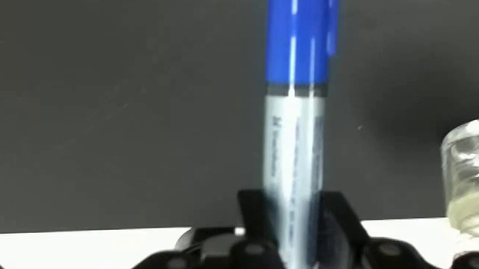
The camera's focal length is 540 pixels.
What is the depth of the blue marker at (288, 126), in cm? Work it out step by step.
Real span: about 1.6 cm
Opposite edges: (264, 125), (322, 129)
Span in pixels = sqrt((322 - 264)^2 + (129 - 125)^2) = 58 px
Depth = focal length * real span / span in pixels = 540 * 1.6 / 58 = 14.9 cm
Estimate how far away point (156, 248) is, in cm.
63.1
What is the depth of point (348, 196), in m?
0.494
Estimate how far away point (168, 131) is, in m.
0.460
